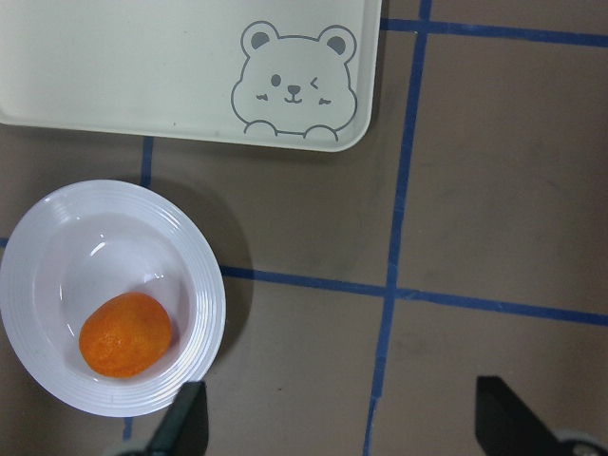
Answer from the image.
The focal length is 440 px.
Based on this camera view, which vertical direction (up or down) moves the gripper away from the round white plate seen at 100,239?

Down

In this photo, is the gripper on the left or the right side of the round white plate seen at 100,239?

Right

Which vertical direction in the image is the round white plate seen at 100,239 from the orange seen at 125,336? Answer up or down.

Up

